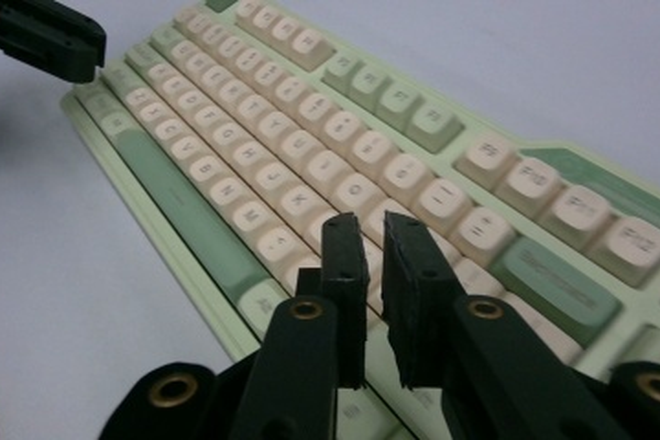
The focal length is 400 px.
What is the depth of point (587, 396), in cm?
4.8
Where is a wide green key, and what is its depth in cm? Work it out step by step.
Location: (554, 279)
Opposite edges: (537, 310), (571, 267)
Size in pixels = sqrt((571 - 537)**2 + (310 - 267)**2) = 55 px
Real size ~ 1.8 cm
Depth = focal length * real size / size in pixels = 400 * 1.8 / 55 = 13.1 cm
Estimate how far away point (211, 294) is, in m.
0.157
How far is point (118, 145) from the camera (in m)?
0.207
